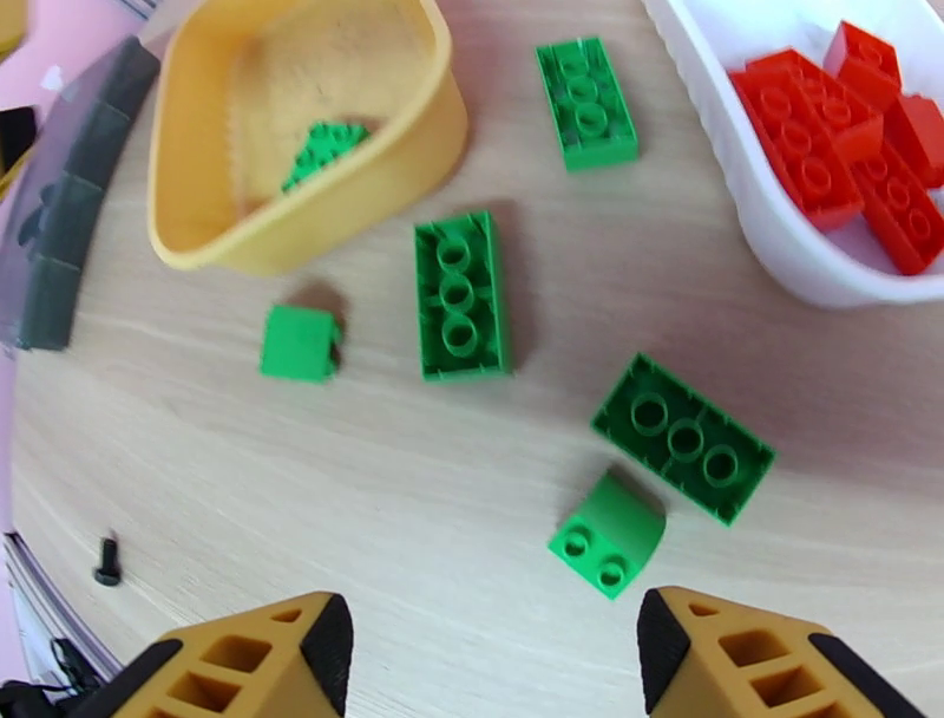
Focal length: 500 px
In a copy of this image mirrored left-to-right, is the screw at (106,574) to the right or left of the small green brick at (614,532)?
right
Exchanging the long green lego at (584,96) with the screw at (106,574), does the long green lego at (584,96) travel toward the image's left or right side?
left
